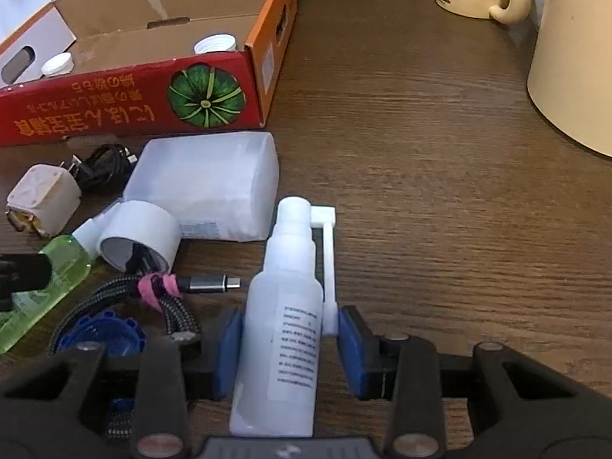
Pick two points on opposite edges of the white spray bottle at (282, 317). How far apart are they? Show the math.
Real size ≈ 2.5 cm
Endpoints: (244, 314), (322, 321)
Size in the image = √((322 - 244)² + (321 - 314)²) = 78 px
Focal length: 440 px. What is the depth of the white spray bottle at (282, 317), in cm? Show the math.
Depth = focal length · real size / size in the image = 440 · 2.5 / 78 = 14.1 cm
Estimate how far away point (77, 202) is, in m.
0.300
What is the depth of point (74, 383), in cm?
7.0
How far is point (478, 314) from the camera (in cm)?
21.2
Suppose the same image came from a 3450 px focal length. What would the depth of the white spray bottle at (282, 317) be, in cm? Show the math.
Depth = focal length · real size / size in the image = 3450 · 2.5 / 78 = 110.6 cm
